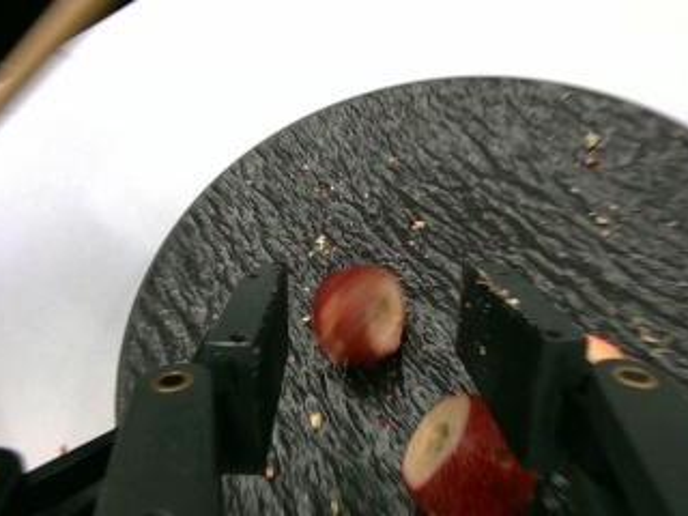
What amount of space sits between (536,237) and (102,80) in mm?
330

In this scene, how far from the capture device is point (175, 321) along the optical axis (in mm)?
168

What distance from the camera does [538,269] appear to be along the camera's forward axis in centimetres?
15.3

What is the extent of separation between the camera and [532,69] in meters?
0.227

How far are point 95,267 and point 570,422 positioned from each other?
0.722 feet

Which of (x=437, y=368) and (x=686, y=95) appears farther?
(x=686, y=95)

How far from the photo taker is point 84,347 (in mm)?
196

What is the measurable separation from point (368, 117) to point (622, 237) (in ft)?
0.360

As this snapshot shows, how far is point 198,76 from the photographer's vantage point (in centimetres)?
30.8

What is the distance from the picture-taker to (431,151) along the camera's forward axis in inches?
7.48

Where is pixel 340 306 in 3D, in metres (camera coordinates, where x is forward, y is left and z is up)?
(0.140, 0.001, -0.014)

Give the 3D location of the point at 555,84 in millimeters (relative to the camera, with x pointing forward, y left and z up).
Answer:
(183, -83, 68)

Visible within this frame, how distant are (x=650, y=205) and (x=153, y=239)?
0.671 feet

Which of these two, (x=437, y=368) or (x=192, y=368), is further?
(x=437, y=368)

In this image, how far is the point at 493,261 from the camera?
160 mm

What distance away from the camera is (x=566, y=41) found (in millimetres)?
232

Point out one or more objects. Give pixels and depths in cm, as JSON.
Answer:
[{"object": "red fruit slice", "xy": [360, 314], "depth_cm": 13.8}]

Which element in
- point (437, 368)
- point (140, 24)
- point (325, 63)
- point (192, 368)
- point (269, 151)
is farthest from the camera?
point (140, 24)
